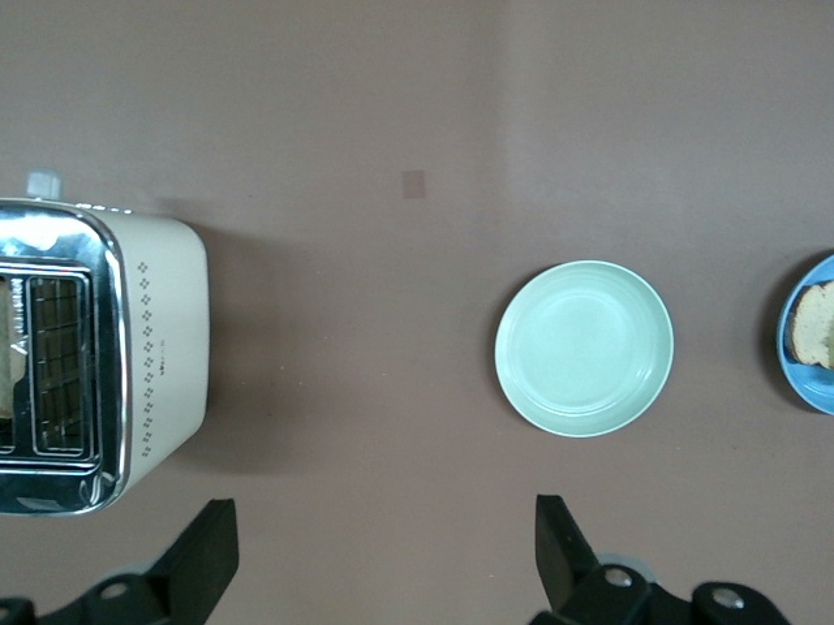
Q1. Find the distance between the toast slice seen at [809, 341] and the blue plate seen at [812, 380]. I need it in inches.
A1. 2.0

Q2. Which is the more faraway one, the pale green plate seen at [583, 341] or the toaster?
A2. pale green plate

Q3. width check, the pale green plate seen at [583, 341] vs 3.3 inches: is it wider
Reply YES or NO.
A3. YES

